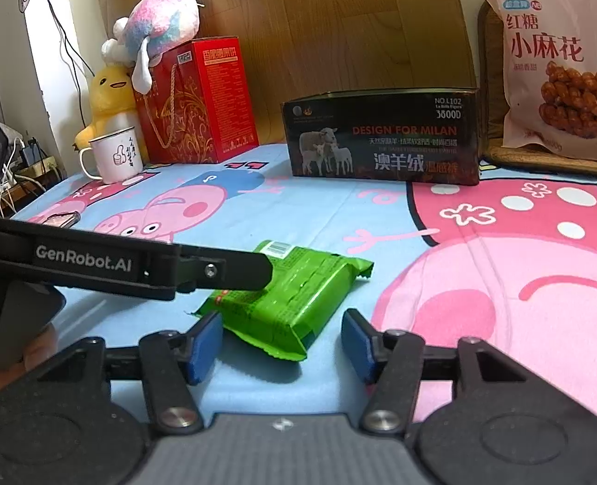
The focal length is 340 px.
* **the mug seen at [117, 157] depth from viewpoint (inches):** 20.8
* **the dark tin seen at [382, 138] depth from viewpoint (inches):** 12.3
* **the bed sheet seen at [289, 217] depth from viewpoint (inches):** 11.5
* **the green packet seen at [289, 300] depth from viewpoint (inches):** 6.4
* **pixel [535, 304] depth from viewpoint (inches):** 5.8
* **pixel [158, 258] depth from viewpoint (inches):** 4.5
